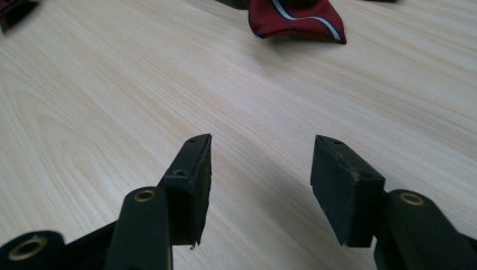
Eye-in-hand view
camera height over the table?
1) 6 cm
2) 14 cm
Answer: 2)
